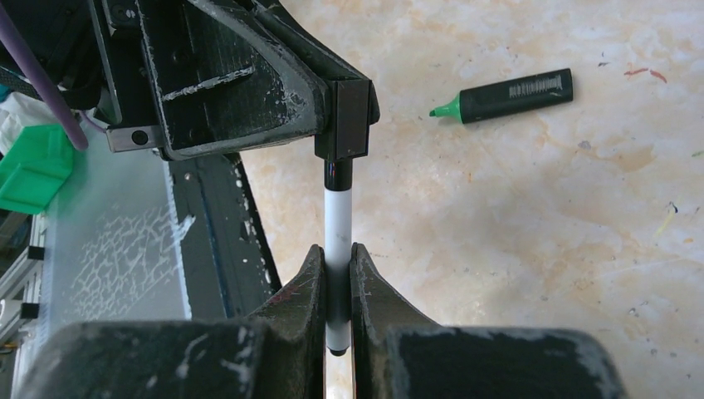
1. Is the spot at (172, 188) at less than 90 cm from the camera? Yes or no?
yes
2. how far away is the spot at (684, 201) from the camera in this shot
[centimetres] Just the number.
19.4
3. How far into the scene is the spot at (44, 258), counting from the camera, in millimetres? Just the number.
692
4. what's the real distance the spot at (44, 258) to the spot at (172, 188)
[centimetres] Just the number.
42.6
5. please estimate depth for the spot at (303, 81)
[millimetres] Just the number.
98
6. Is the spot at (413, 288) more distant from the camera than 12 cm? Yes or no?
yes
